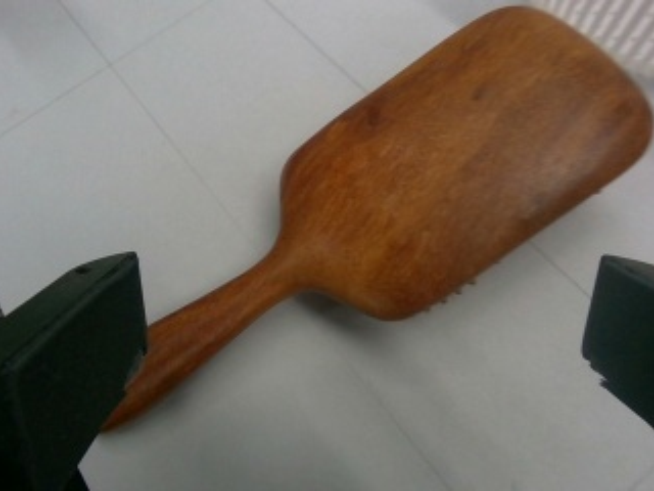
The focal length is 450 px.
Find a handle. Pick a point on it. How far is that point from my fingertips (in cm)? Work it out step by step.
Where the fingertips would meet: at (357, 271), depth ≈ 11.2 cm
Handle: at (195, 332), depth ≈ 16.7 cm
Forward = object depth - fingertip depth = 16.7 - 11.2 = 5.5 cm
Right of the fingertips ≈ -5.6 cm
Down from the fingertips ≈ 2.6 cm
Distance = sqrt(forward^2 + right^2 + down^2) = sqrt(5.5^2 + (-5.6)^2 + 2.6^2) = 8.3 cm
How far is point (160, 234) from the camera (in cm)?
20.8
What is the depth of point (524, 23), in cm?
16.2
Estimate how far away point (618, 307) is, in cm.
8.4
